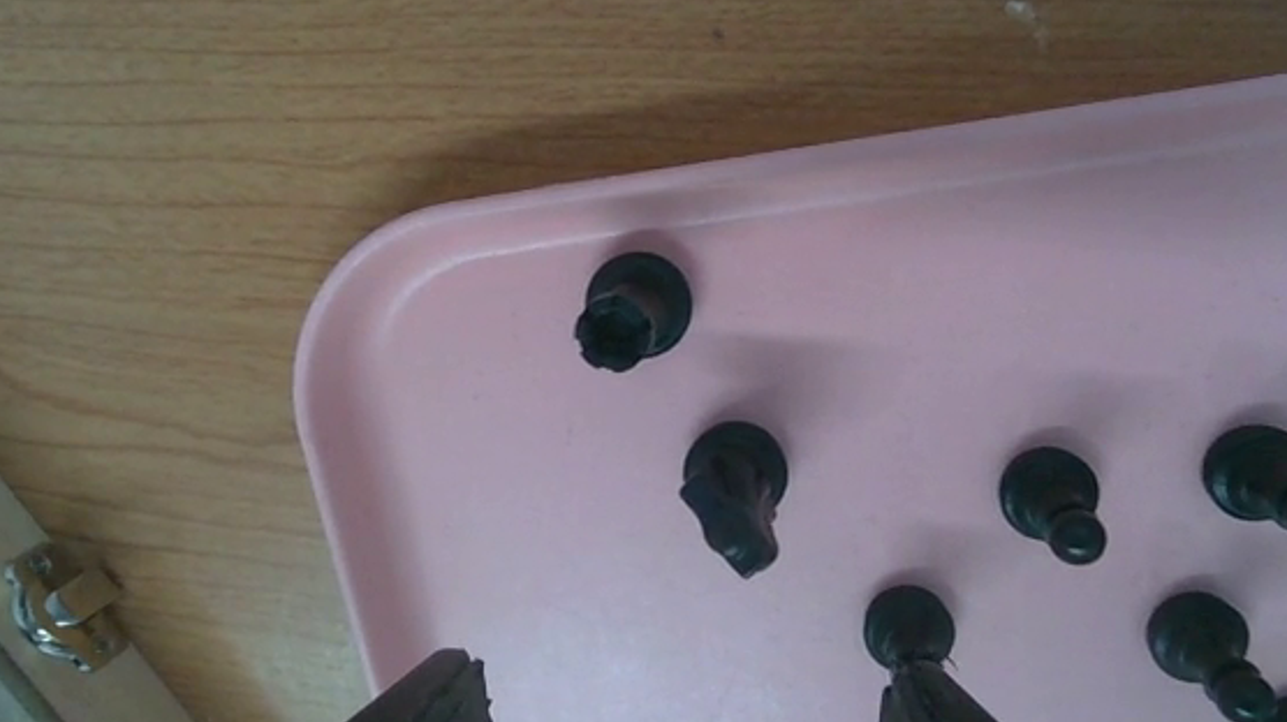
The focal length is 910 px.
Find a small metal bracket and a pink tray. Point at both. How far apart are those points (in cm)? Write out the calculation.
Small metal bracket: at (61, 595), depth ≈ 17.2 cm
Pink tray: at (1126, 278), depth ≈ 14.2 cm
Difference across the image ≈ 19.7 cm
Depth difference = 17.2 − 14.2 = 3.0 cm
Total distance = √(difference across the image² + depth difference²) = √(19.7² + 3.0²) = 19.9 cm
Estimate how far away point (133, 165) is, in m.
0.159
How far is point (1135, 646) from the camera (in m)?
0.158
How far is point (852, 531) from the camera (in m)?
0.158
